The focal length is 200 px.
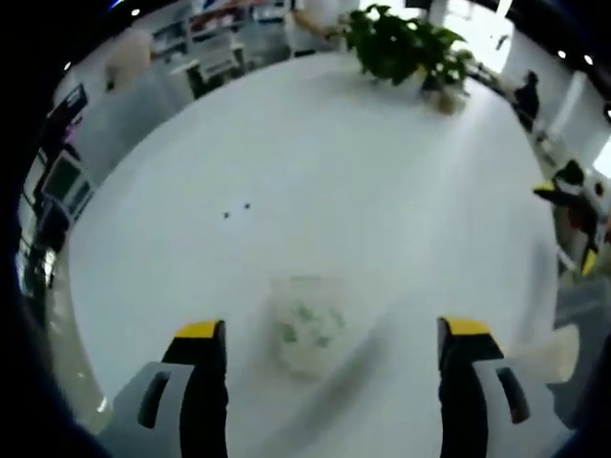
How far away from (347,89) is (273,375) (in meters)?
0.669

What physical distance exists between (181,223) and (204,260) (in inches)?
3.42

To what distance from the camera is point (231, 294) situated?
21.5 centimetres

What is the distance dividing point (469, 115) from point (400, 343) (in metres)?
0.736

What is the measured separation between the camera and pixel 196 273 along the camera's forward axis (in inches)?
8.85

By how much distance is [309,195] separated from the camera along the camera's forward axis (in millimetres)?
285

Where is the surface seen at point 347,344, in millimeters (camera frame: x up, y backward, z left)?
(-117, -192, -23)

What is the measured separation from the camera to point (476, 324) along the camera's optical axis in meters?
0.074

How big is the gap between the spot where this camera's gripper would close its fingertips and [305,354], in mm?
54

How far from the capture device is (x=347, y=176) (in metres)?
0.303

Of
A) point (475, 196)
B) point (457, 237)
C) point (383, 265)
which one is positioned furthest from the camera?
point (475, 196)

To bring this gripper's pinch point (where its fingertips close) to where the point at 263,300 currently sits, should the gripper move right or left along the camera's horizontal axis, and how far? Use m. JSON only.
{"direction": "left", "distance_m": 0.068}

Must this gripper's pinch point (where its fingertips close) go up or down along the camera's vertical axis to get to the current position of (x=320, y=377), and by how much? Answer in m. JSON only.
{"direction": "down", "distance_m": 0.099}

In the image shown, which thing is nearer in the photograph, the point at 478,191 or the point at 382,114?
the point at 478,191

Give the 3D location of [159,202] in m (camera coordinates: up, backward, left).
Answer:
(0.059, -0.282, 0.311)

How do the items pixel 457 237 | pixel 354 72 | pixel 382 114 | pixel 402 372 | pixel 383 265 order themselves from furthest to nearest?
pixel 354 72, pixel 382 114, pixel 457 237, pixel 383 265, pixel 402 372

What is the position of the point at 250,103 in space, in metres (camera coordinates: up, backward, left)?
(0.360, -0.445, 0.208)

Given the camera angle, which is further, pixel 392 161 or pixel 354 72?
pixel 354 72

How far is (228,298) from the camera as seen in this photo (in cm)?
21.2

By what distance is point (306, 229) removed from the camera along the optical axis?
0.845 feet

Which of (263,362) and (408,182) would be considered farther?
(408,182)

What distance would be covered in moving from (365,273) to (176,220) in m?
0.297

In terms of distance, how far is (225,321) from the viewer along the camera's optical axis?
7.86 inches

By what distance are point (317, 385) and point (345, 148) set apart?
35.5cm

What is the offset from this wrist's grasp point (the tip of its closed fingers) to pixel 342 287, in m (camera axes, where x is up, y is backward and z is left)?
(-0.009, -0.099, -0.020)

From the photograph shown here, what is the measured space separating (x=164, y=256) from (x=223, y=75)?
98.92 inches

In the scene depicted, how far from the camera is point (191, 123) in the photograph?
1.377 feet
